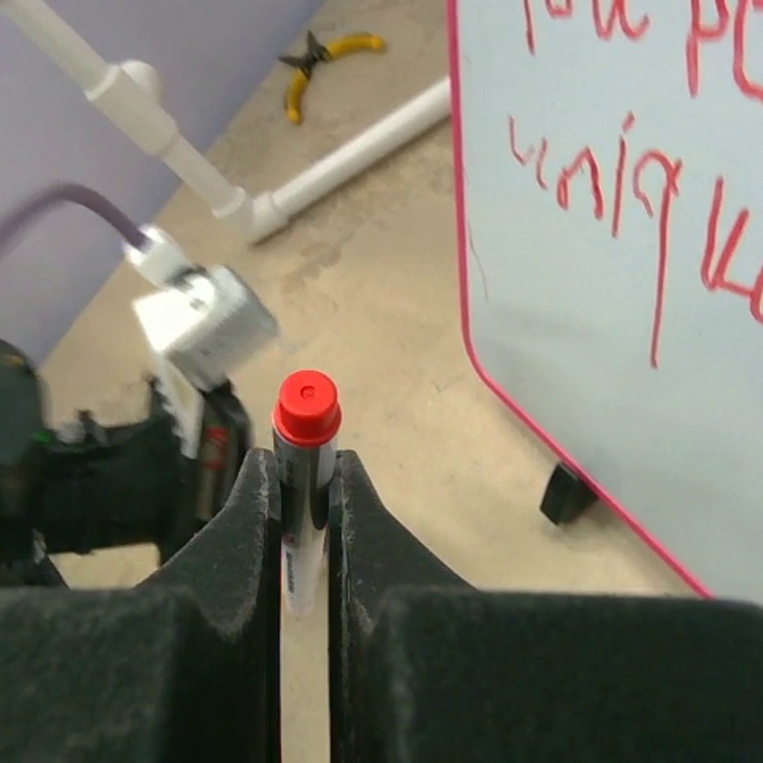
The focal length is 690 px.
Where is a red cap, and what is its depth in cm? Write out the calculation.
Position in the image: (309, 396)
Edge pixels: (307, 371), (307, 445)
Apparent size = 445 - 371 = 74 px
Physical size ~ 1.2 cm
Distance = focal length * physical size / apparent size = 690 * 1.2 / 74 = 11.2 cm
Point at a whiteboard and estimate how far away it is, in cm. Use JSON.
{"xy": [716, 147], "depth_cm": 18.9}
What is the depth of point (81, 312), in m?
0.783
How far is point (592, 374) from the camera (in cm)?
28.8
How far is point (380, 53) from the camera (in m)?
0.671
